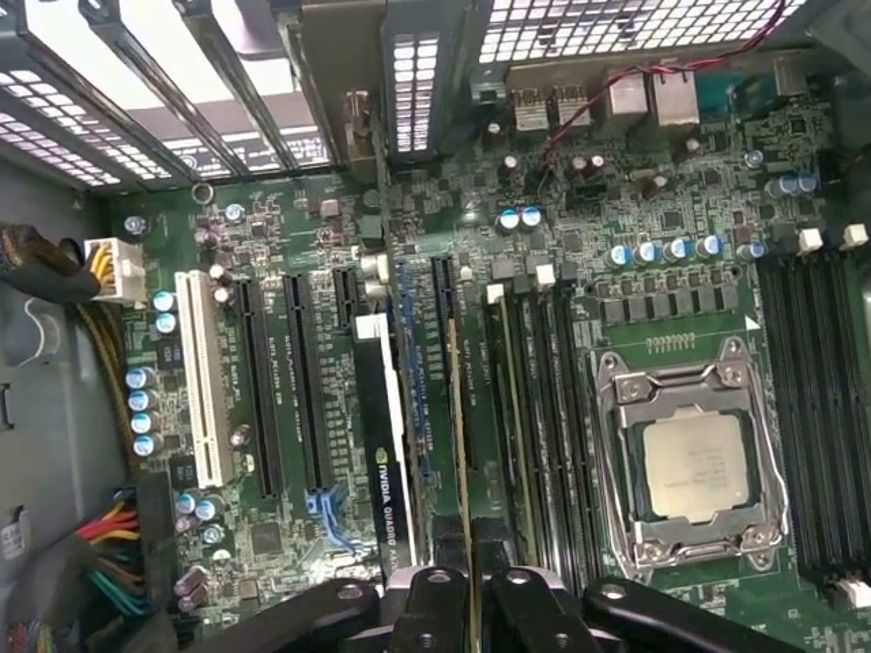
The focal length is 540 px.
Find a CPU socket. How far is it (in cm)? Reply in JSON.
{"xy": [694, 486], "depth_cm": 22.7}
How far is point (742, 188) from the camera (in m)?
0.240
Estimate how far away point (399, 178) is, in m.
0.233
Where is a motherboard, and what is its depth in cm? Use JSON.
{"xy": [470, 361], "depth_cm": 23.0}
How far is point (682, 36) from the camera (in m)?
0.194
